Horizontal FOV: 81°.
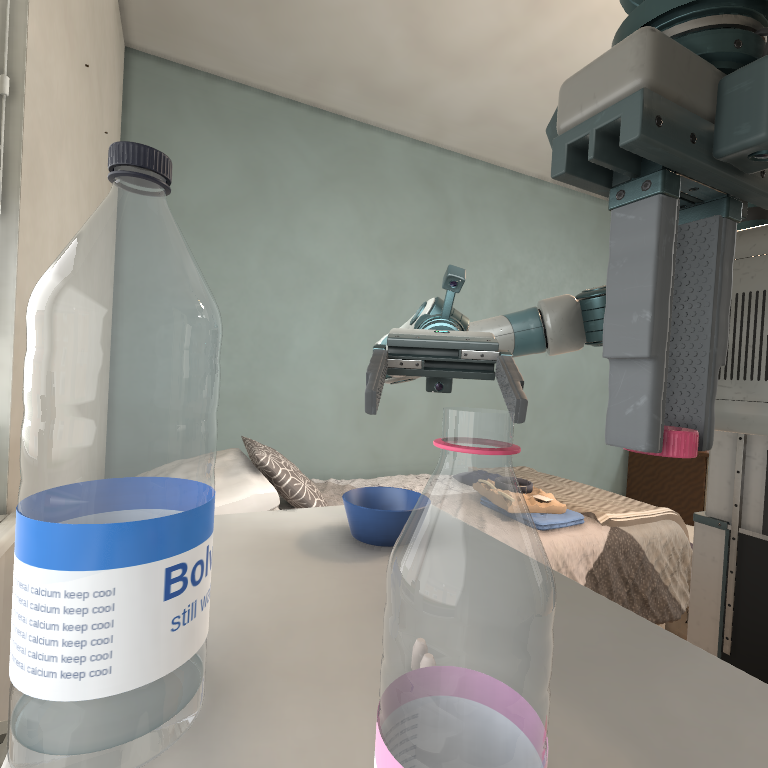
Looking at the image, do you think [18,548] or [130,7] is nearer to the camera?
[18,548]

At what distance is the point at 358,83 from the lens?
6.618ft

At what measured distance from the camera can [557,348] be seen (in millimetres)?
900

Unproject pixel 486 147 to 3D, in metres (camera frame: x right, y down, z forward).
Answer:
(0.574, -1.325, 2.503)

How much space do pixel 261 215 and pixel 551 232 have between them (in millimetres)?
1858

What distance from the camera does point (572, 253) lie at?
299.6 cm

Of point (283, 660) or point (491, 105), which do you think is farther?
point (491, 105)

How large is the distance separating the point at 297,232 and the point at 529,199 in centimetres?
153.9

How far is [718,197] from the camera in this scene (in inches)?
8.98

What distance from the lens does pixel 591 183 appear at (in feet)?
0.725

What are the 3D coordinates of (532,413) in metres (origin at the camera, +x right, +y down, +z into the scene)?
(0.963, 0.191, 2.898)

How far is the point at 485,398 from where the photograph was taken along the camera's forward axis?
2.731 meters

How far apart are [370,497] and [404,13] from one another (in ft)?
5.871

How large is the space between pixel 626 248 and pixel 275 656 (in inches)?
14.00

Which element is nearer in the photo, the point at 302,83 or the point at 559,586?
the point at 559,586

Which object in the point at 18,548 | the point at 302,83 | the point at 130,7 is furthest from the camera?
the point at 302,83

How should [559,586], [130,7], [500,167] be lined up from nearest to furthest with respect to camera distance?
[559,586] < [130,7] < [500,167]

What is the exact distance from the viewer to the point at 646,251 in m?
0.207

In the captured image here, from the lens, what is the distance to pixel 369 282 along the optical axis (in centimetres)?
237.4

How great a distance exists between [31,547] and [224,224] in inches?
82.02

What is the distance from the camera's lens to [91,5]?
1194 millimetres

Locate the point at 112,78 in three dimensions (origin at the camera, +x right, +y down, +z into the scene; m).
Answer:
(-0.968, -1.090, 1.593)

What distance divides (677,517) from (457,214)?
189.7 centimetres
